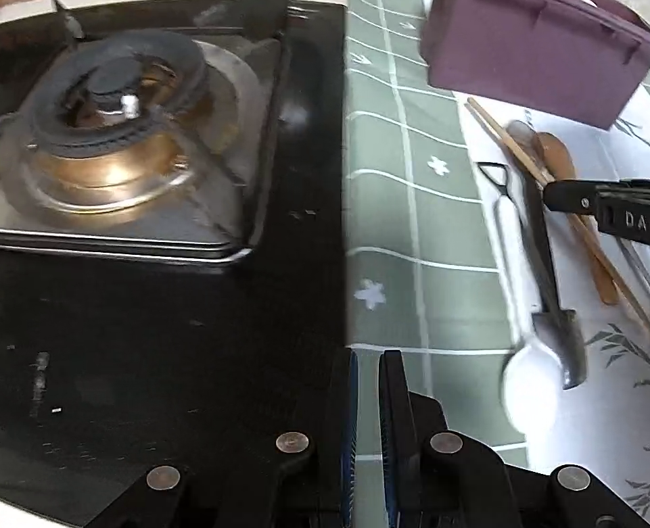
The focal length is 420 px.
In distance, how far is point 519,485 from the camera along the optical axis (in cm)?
6.6

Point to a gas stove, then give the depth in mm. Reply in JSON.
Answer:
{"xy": [112, 132], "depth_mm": 187}

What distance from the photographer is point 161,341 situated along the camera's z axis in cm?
16.8

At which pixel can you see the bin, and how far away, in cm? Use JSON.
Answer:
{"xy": [538, 57], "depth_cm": 25.0}

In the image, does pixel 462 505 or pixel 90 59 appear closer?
pixel 462 505

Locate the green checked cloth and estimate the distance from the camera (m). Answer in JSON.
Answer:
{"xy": [416, 213], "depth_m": 0.219}

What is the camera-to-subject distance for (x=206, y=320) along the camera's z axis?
175 mm

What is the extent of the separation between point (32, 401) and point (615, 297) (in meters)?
0.317

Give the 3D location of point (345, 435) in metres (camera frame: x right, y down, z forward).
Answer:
(0.004, 0.037, 0.085)

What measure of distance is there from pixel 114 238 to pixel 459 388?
178 mm

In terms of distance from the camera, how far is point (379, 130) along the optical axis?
242mm

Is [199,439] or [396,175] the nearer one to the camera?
[199,439]

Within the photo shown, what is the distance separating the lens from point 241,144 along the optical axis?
22.6 centimetres

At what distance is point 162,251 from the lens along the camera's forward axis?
18.7 centimetres

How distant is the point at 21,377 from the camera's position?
149 mm

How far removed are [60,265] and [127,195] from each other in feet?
0.171

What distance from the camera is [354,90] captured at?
0.837ft

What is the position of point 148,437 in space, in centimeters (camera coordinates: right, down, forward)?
(-7.2, 7.0, 14.7)

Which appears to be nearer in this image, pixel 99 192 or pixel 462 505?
pixel 462 505

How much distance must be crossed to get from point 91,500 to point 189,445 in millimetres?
52
